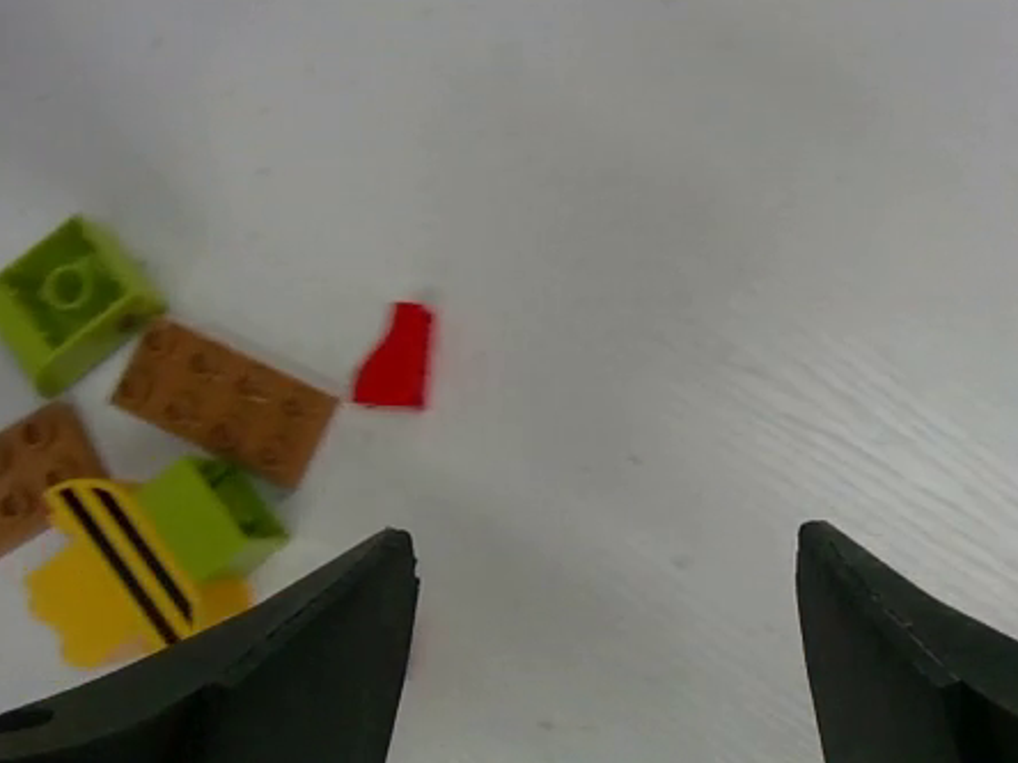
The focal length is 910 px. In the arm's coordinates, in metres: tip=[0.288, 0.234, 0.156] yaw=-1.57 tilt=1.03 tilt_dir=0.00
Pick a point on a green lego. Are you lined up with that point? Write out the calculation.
Green lego: at (74, 296)
Where the gripper would land if lowered straight down: (625, 558)
Offset right in the image ≈ -0.167 m
Offset up in the image ≈ 0.080 m
Image right, in the arm's axes = (cos(yaw), sin(yaw)) = (cos(-1.57), sin(-1.57)) = (0.001, -1.000)
Image up, in the arm's axes = (-sin(yaw), cos(yaw)) = (1.000, 0.001)
Move = offset right * image right + offset up * image up = -0.167 * (0.001, -1.000) + 0.080 * (1.000, 0.001) = (0.080, 0.167) m
Target = tip + move = (0.288, 0.234) + (0.080, 0.167) = (0.368, 0.401) m
Length of the move = sqrt(0.080^2 + 0.167^2) = 0.185 m
Lined up (within 0.02 m)? 0.185 >= 0.02, so no
